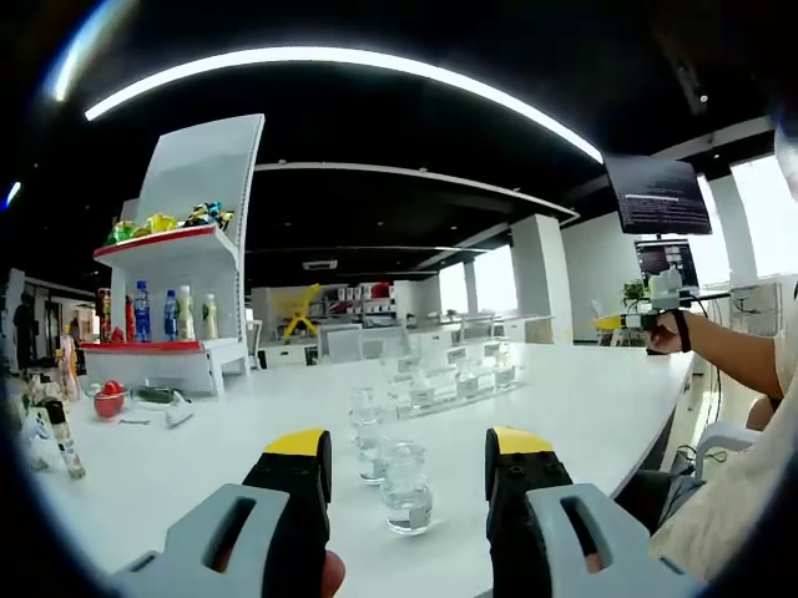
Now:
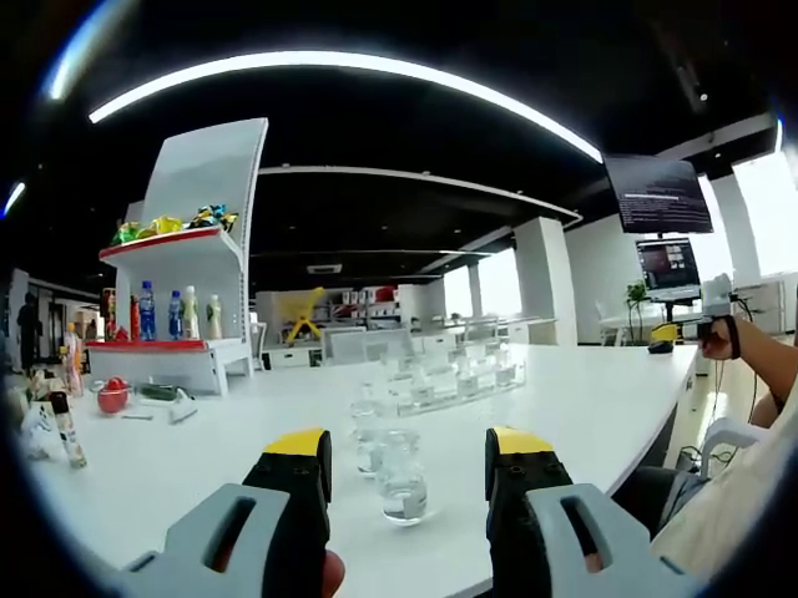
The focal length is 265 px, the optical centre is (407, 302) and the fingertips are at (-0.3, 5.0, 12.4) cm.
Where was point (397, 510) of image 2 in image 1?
[402, 519]
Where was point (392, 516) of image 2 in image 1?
[397, 525]
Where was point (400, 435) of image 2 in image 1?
[406, 447]
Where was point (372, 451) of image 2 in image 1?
[375, 460]
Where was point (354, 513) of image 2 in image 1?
[358, 522]
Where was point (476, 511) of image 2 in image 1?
[479, 516]
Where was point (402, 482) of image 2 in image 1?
[406, 492]
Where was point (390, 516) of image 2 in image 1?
[395, 525]
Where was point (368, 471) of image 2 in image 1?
[370, 478]
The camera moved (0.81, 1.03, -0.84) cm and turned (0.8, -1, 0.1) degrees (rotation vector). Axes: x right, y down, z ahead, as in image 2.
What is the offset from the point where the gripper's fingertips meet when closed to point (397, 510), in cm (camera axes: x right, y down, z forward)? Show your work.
Match in image 1: (402, 519)
Lens distortion: too large to triangulate
Depth ≈ 18.0 cm
Right of the camera ≈ -0.9 cm
Down from the camera ≈ 18.3 cm
From the fingertips = (right, down, depth) - fingertips = (-0.9, 18.3, 18.0) - (-0.3, 5.0, 12.4) = (-0.6, 13.3, 5.6) cm
Between the fingers? no
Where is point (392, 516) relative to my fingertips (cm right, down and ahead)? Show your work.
Match in image 1: (397, 525)
Lens distortion: too large to triangulate
Depth ≈ 18.2 cm
Right of the camera ≈ -1.4 cm
Down from the camera ≈ 19.4 cm
From the fingertips = (right, down, depth) - fingertips = (-1.4, 19.4, 18.2) - (-0.3, 5.0, 12.4) = (-1.1, 14.4, 5.8) cm
Between the fingers? no
